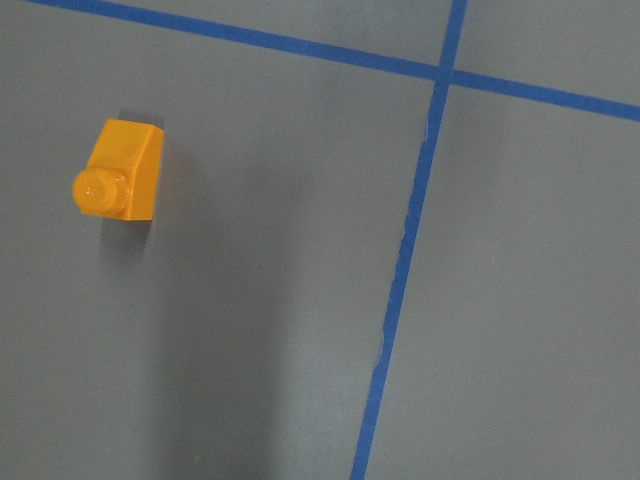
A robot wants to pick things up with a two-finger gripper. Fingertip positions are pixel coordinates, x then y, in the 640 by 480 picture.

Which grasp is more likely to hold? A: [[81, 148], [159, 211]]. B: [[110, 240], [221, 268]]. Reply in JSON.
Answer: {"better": "A", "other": "misses"}

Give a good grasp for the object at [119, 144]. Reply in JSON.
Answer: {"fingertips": [[81, 162], [163, 174]]}

